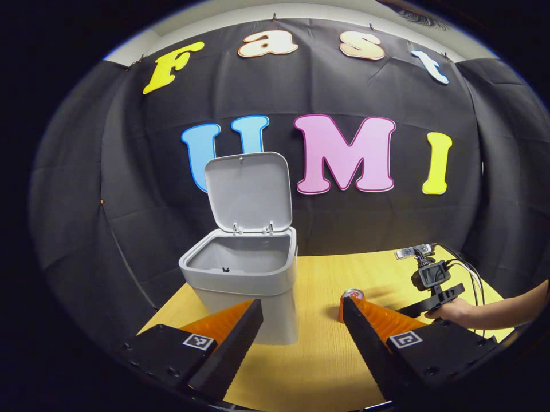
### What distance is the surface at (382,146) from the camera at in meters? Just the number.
0.527

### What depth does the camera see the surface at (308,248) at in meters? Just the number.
0.742

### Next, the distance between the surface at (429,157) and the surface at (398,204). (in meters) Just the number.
0.260

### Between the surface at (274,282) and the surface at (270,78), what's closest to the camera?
surface at (274,282)

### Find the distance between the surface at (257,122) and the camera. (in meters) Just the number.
0.563

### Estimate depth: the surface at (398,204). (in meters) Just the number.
0.598

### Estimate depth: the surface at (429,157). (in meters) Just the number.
0.497

